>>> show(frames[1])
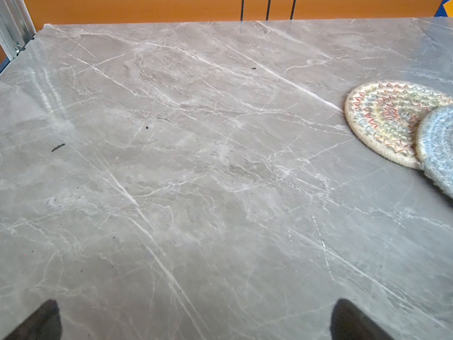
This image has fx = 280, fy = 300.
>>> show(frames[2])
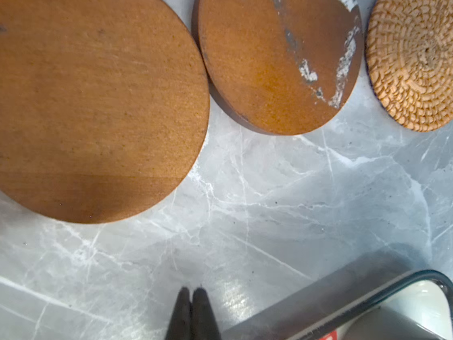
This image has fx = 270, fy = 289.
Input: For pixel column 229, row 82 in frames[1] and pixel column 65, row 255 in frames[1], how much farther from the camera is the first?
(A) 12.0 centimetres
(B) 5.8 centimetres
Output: (A)
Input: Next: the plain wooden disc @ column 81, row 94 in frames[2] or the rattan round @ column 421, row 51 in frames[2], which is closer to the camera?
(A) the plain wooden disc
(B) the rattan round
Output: (A)
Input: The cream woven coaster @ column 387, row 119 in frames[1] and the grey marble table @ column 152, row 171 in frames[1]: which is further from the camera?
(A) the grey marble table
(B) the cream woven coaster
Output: (B)
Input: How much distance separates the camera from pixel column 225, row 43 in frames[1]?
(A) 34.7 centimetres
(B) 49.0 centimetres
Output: (A)
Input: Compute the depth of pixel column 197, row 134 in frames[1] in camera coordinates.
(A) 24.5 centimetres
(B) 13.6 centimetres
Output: (A)
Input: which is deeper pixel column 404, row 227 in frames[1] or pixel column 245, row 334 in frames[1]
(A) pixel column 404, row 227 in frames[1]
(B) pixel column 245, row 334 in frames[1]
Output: (A)
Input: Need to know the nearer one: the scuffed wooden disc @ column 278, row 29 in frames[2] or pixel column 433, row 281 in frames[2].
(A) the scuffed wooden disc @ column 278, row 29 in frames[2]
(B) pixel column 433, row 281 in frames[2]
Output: (A)
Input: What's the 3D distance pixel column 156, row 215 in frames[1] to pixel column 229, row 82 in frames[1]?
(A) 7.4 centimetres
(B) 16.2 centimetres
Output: (B)
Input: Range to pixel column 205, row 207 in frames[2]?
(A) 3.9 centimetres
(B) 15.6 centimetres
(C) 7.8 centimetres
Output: (B)
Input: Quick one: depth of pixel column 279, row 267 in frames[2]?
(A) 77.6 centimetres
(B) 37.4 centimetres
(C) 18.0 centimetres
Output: (C)
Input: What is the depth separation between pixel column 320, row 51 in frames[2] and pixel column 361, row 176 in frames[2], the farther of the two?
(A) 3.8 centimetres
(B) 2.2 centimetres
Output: (A)
